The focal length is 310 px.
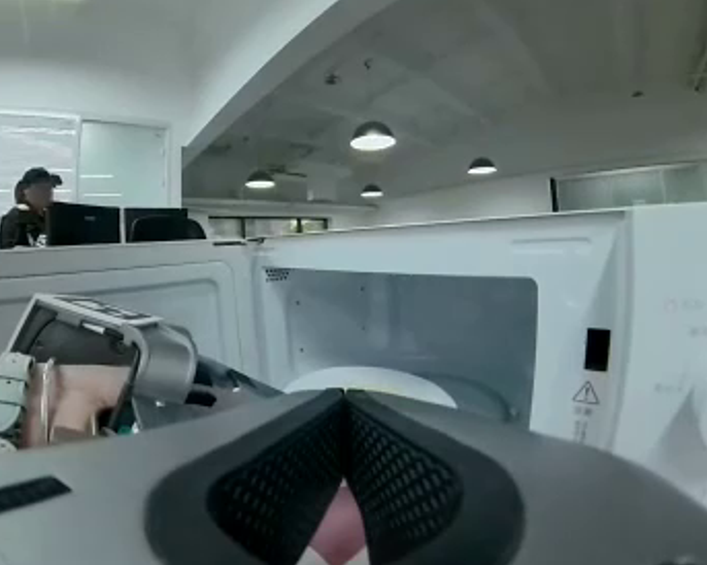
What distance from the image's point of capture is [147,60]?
8.058 feet

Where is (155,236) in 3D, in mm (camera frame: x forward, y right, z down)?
(1124, -802, -173)

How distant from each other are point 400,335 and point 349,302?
0.121 metres

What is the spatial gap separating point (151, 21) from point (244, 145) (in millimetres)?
2893

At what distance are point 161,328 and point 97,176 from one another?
3551 mm

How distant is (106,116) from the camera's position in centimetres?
235.2

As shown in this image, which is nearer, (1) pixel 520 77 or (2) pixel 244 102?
(2) pixel 244 102

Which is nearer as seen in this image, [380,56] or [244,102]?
[244,102]

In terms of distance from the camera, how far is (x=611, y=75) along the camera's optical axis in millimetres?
3261

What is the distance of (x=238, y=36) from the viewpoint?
1.960 meters

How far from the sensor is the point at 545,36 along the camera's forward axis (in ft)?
8.919

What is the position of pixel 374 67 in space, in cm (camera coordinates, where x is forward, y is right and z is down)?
(330.4, 26.2, -265.5)

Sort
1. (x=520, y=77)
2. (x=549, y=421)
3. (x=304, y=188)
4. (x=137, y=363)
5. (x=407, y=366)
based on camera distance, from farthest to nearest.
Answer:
(x=304, y=188), (x=520, y=77), (x=407, y=366), (x=549, y=421), (x=137, y=363)

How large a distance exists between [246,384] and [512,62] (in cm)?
492.0

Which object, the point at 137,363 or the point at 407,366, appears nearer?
the point at 137,363

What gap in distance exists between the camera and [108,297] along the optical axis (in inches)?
9.42

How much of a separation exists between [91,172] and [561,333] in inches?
146.59

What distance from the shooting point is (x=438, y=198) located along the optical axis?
6.707 metres

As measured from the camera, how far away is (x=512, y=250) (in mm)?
159

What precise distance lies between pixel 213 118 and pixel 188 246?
2.662 metres

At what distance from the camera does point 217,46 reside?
2273mm

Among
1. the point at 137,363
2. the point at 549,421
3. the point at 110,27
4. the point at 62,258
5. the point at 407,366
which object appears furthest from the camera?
the point at 110,27

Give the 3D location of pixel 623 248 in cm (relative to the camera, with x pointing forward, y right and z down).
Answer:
(11.4, 12.1, -1.2)
